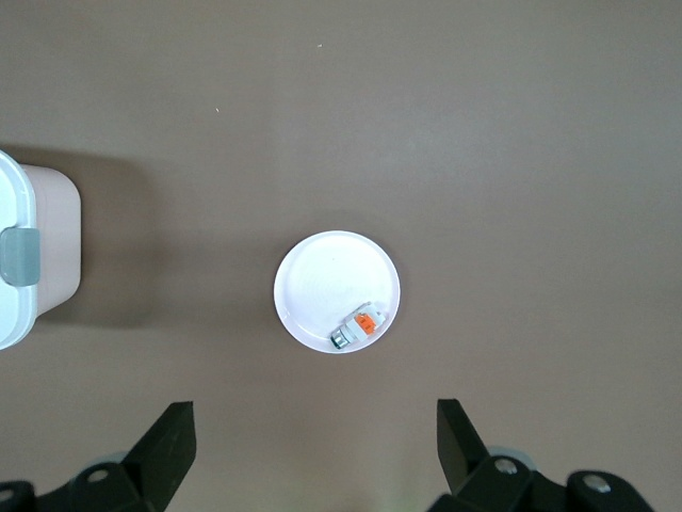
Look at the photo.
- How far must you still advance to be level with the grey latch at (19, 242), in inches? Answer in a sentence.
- Depth-wise, along the approach, the grey latch at (19, 242) lies in front of the fingers by 11.2 inches.
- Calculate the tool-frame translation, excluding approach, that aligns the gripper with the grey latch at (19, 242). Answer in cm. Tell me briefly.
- Go 33.4 centimetres to the left and 4.4 centimetres up.
